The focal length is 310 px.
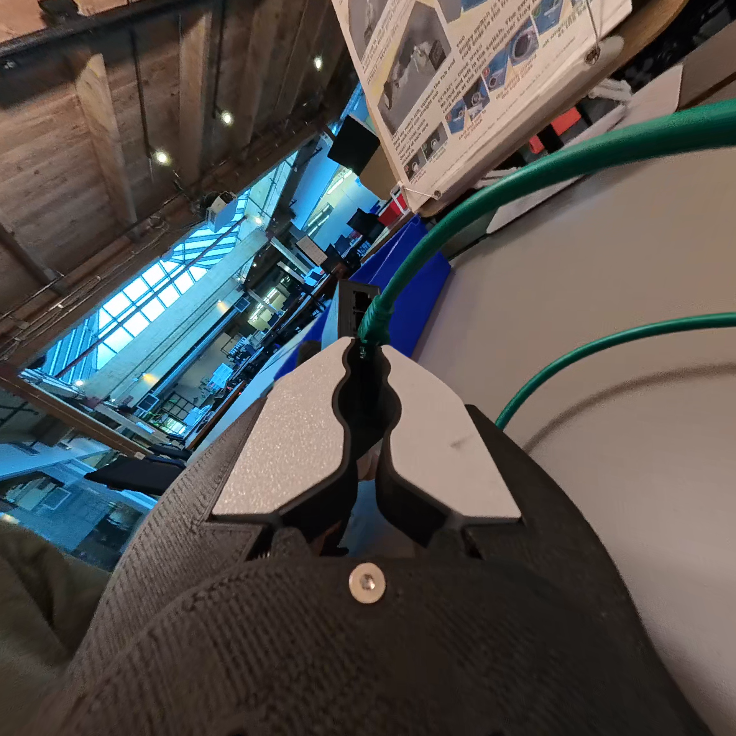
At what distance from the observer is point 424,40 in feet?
1.231

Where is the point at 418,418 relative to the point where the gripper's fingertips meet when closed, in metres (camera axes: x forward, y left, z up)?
(-0.056, -0.014, -0.022)

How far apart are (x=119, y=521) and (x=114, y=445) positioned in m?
1.304

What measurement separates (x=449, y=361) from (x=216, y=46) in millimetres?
5368

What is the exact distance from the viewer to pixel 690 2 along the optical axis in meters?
1.041

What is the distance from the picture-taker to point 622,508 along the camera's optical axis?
0.130m

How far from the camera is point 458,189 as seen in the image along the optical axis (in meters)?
0.412

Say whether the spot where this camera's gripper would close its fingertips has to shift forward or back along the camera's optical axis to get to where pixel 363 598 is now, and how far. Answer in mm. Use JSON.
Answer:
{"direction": "back", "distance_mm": 93}

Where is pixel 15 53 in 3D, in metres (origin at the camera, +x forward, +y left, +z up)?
(1.900, 2.169, 1.933)

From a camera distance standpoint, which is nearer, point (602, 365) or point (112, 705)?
point (112, 705)

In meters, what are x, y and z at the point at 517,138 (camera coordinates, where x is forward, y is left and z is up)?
(0.336, -0.163, 0.249)

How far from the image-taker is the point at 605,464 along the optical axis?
0.480ft

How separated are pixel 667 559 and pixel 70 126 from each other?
476.5cm

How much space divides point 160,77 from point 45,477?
19.036 feet

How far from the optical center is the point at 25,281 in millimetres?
3816

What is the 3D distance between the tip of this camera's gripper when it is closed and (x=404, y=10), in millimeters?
495

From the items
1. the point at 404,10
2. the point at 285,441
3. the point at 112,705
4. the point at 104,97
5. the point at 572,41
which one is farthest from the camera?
the point at 104,97

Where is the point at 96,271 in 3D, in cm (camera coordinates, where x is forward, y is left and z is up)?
(442.4, 389.1, 137.6)

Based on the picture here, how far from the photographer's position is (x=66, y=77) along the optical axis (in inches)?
104.15

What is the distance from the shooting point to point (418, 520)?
0.231 ft

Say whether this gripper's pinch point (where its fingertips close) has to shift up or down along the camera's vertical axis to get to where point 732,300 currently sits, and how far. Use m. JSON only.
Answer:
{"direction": "up", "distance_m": 0.025}

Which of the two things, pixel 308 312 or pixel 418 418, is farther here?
pixel 308 312

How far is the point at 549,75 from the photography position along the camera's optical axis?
0.954 ft

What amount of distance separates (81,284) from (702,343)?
5950mm

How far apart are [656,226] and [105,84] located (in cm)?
413.6

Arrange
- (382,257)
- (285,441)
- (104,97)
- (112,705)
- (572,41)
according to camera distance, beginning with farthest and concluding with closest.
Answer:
(104,97) > (382,257) > (572,41) > (285,441) > (112,705)

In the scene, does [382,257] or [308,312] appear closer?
[382,257]
